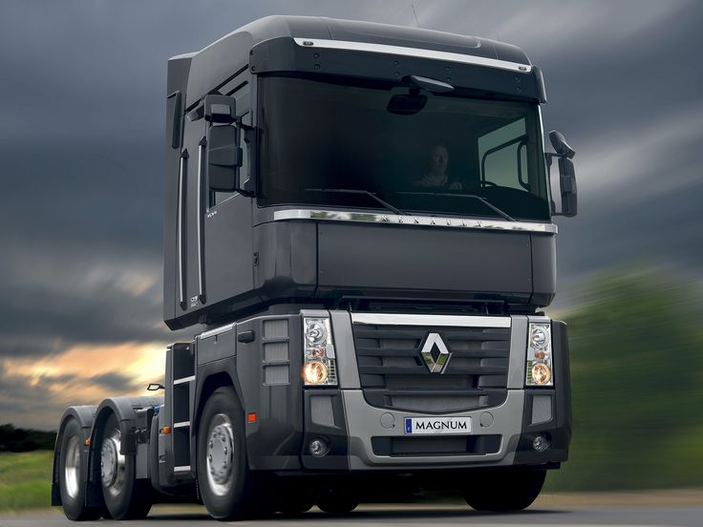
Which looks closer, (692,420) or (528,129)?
(528,129)

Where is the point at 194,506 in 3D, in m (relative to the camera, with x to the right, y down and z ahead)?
(-1.77, 2.73, 14.38)

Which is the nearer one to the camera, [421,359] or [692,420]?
[421,359]

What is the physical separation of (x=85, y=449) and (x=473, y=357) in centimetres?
568

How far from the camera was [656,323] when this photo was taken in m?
16.7

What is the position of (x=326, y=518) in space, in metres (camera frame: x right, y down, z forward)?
(-0.21, 2.11, 10.59)

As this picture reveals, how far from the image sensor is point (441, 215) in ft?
32.5

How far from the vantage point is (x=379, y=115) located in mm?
9977

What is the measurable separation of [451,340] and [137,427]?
4.18 m

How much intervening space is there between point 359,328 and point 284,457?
1100mm

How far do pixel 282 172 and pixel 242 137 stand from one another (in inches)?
18.6

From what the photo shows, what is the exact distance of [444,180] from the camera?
1013 centimetres

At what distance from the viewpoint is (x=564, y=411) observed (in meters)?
10.4

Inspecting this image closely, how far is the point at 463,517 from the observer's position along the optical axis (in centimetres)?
1004

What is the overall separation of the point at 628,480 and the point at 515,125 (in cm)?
637

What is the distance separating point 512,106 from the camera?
10.6 m

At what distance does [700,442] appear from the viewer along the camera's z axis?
1522 cm

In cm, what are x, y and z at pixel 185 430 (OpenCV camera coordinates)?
(-144, 145, 1111)

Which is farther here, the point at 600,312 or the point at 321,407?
the point at 600,312

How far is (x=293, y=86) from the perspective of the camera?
9758 mm

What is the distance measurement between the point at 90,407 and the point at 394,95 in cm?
612
